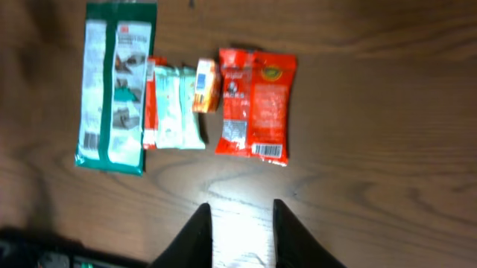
If I wanted my jaws lined up with the red snack packet near (257, 71), how far would I slide sideways (centimeters)? Count right as positive. Answer: +2.9
How much further along its pointing direction must the tool tip go to reach the level of the red snack packet near (257, 71) (centimeters)? Answer: 28.2
